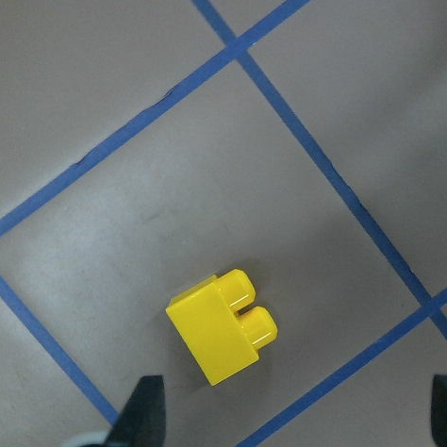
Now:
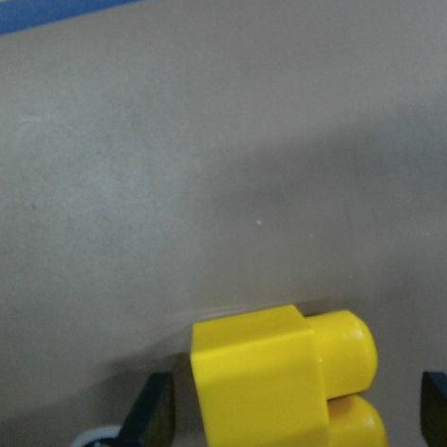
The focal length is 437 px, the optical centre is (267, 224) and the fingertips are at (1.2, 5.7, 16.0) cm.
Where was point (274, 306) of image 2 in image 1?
[206, 278]
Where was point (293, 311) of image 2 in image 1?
[214, 277]
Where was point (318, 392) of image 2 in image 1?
[225, 308]
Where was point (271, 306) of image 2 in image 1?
[204, 278]
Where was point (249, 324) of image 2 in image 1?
[192, 290]
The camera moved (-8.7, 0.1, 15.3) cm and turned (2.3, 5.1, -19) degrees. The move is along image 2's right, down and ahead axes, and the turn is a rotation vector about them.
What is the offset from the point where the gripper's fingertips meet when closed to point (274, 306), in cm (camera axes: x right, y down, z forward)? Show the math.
Same point in image 1: (206, 278)
Lens distortion: small
Corrected for the turn = (206, 278) rotated by (-2.3, -5.1, 19) degrees = (148, 267)
Parallax in x = 148 - 274 = -126 px
Pixels from centre = 148 - 267 = -119 px
Depth = (focal length * move right - pixels from centre * move ahead) / parallax = (437 * (-8.7) - (-119) * 15.3) / (-126) = (-3801.9 - (-1820.7)) / (-126) = -1981.2 / (-126) = 15.7 cm
Right of the camera = (x - centre x) * depth / focal length = (274 - 267) * 15.7 / 437 = 0.3 cm
Down from the camera = (y - centre y) * depth / focal length = (306 - 224) * 15.7 / 437 = 2.9 cm
Offset = (right, down, depth) - fingertips = (0.3, 2.9, 15.7) - (1.2, 5.7, 16.0) = (-0.9, -2.8, -0.3) cm
Would closing now pinch that exact spot? no
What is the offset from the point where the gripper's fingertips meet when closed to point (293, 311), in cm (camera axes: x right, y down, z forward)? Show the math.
Same point in image 1: (214, 277)
Lens distortion: small
Corrected for the turn = (214, 277) rotated by (-2.3, -5.1, 19) degrees = (157, 268)
Parallax in x = 157 - 293 = -136 px
Pixels from centre = 157 - 267 = -110 px
Depth = (focal length * move right - pixels from centre * move ahead) / parallax = (437 * (-8.7) - (-110) * 15.3) / (-136) = (-3801.9 - (-1683)) / (-136) = -2118.9 / (-136) = 15.6 cm
Right of the camera = (x - centre x) * depth / focal length = (293 - 267) * 15.6 / 437 = 0.9 cm
Down from the camera = (y - centre y) * depth / focal length = (311 - 224) * 15.6 / 437 = 3.1 cm
Offset = (right, down, depth) - fingertips = (0.9, 3.1, 15.6) - (1.2, 5.7, 16.0) = (-0.3, -2.6, -0.4) cm
Would closing now pinch that exact spot? no
